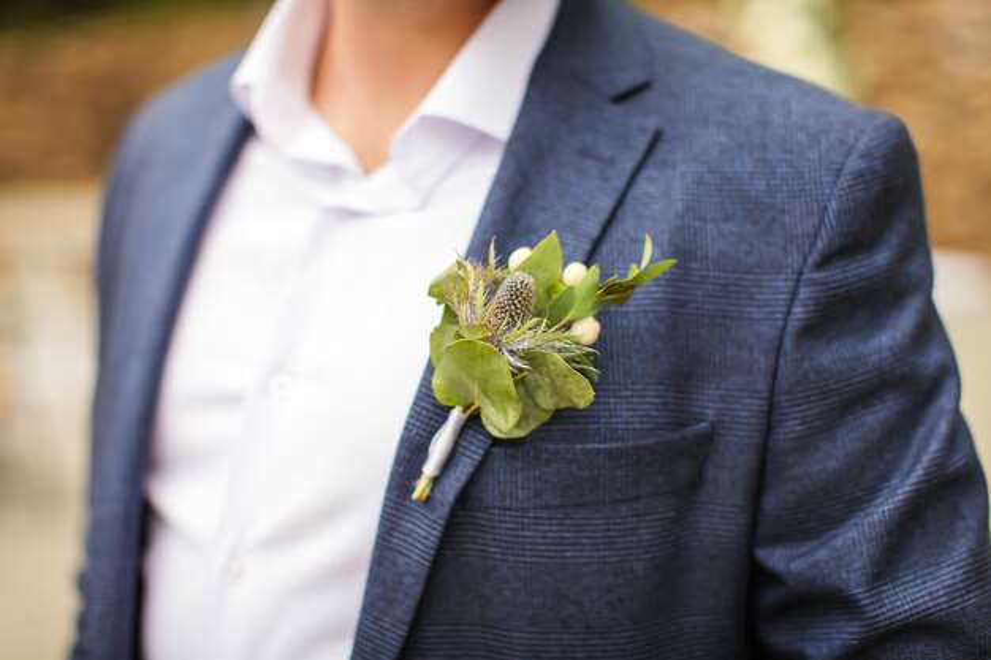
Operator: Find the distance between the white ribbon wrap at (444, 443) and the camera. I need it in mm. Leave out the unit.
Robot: 605
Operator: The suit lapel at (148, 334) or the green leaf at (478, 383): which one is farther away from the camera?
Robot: suit lapel
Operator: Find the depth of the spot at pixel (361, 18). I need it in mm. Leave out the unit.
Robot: 717
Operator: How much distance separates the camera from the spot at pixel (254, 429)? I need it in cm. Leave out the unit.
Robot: 68.1
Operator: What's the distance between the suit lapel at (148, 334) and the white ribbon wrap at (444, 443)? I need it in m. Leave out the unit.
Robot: 0.195
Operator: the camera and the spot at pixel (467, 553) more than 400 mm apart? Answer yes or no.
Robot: Yes
